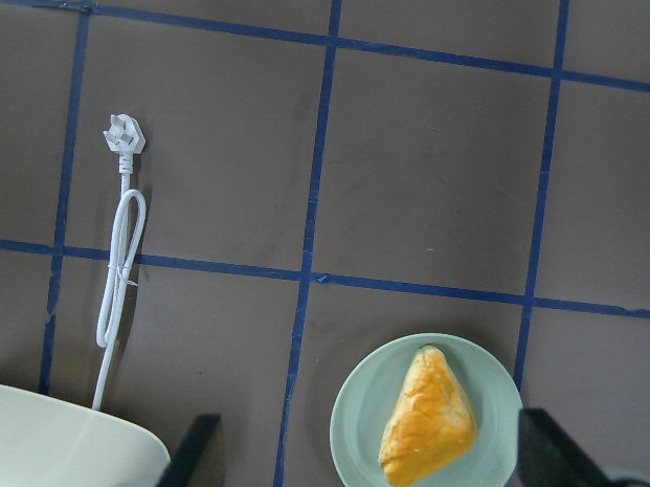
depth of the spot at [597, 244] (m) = 0.514
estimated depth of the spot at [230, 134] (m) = 0.489
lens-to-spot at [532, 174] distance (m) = 0.507
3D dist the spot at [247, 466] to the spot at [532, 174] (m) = 0.425
